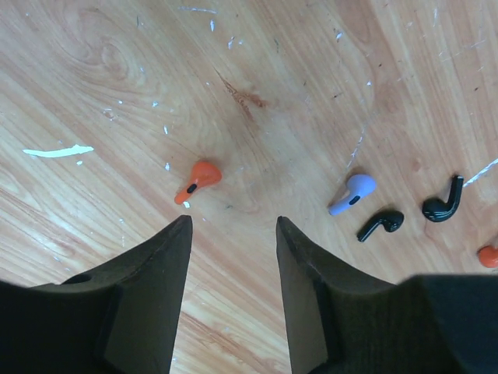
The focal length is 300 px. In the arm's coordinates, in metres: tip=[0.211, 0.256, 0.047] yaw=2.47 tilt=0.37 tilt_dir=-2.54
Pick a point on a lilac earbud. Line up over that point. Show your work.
Lilac earbud: at (362, 185)
Spot straight below the gripper: (229, 190)
Offset right in the picture ≈ 0.077 m
Offset up in the picture ≈ 0.005 m
Picture right, in the arm's axes = (cos(yaw), sin(yaw)) = (cos(2.47), sin(2.47)) = (-0.783, 0.622)
Picture up, in the arm's axes = (-sin(yaw), cos(yaw)) = (-0.622, -0.783)
Move = offset right × picture right + offset up × picture up = 0.077 × (-0.783, 0.622) + 0.005 × (-0.622, -0.783) = (-0.063, 0.044) m
New position = tip + move = (0.211, 0.256) + (-0.063, 0.044) = (0.148, 0.300) m
Distance to move = √((-0.063)² + 0.044²) = 0.077 m
Lined up to begin with (within 0.02 m)? 0.077 ≥ 0.02, so no
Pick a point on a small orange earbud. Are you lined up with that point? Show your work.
Small orange earbud: at (488, 253)
Spot straight below the gripper: (229, 190)
Offset right in the picture ≈ 0.193 m
Offset up in the picture ≈ -0.064 m
Picture right, in the arm's axes = (cos(yaw), sin(yaw)) = (cos(2.47), sin(2.47)) = (-0.783, 0.622)
Picture up, in the arm's axes = (-sin(yaw), cos(yaw)) = (-0.622, -0.783)
Move = offset right × picture right + offset up × picture up = 0.193 × (-0.783, 0.622) + (-0.064) × (-0.622, -0.783) = (-0.111, 0.170) m
New position = tip + move = (0.211, 0.256) + (-0.111, 0.170) = (0.100, 0.426) m
Distance to move = √((-0.111)² + 0.170²) = 0.203 m
Lined up (within 0.02 m)? 0.203 ≥ 0.02, so no
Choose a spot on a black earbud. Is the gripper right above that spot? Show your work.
Black earbud: at (438, 210)
Spot straight below the gripper: (229, 190)
Offset right in the picture ≈ 0.133 m
Offset up in the picture ≈ -0.018 m
Picture right, in the arm's axes = (cos(yaw), sin(yaw)) = (cos(2.47), sin(2.47)) = (-0.783, 0.622)
Picture up, in the arm's axes = (-sin(yaw), cos(yaw)) = (-0.622, -0.783)
Move = offset right × picture right + offset up × picture up = 0.133 × (-0.783, 0.622) + (-0.018) × (-0.622, -0.783) = (-0.093, 0.097) m
New position = tip + move = (0.211, 0.256) + (-0.093, 0.097) = (0.118, 0.353) m
Distance to move = √((-0.093)² + 0.097²) = 0.134 m
Lined up (within 0.02 m)? 0.134 ≥ 0.02, so no
